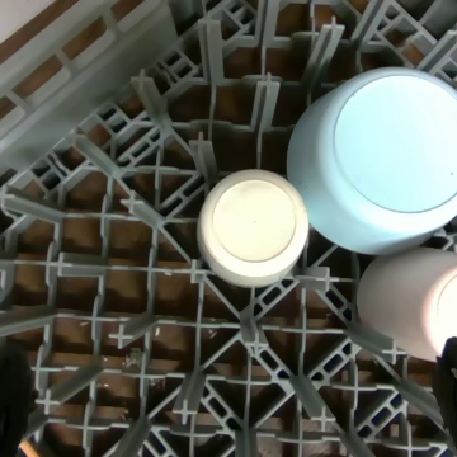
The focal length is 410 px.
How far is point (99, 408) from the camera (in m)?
0.307
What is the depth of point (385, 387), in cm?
29.4
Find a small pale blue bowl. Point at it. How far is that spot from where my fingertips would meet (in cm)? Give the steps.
Where the fingertips would meet: pixel (225, 377), depth: about 9.5 cm
Small pale blue bowl: pixel (385, 158), depth: about 23.1 cm
Forward = object depth - fingertip depth = 23.1 - 9.5 = 13.6 cm
Right of the fingertips: about 9.0 cm
Down from the fingertips: about -7.3 cm
Total distance = sqrt(forward^2 + right^2 + down^2) = sqrt(13.6^2 + 9.0^2 + (-7.3)^2) = 17.9 cm
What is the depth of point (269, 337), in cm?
31.0
